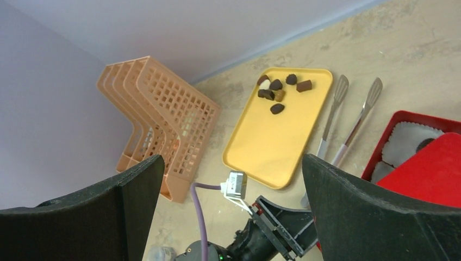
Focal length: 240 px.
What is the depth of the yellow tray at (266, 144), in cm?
61.4
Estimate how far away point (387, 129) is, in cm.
39.1
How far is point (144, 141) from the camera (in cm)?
87.8
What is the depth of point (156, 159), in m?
0.136
